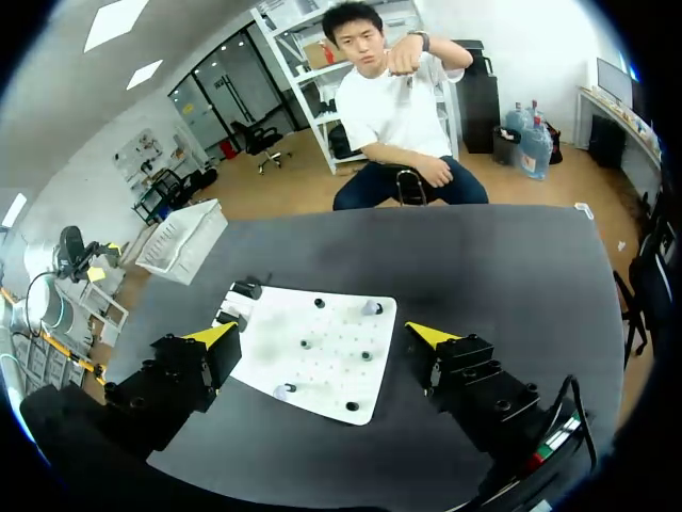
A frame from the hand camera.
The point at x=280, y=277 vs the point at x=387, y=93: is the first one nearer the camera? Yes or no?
yes

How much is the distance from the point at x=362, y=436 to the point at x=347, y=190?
0.865 m

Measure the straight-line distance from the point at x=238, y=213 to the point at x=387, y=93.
2.083 m

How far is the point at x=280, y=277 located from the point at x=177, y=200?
3.401 m

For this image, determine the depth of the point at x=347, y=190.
0.917 m

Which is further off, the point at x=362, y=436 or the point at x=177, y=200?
the point at x=177, y=200

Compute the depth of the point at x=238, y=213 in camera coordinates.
2.346 m

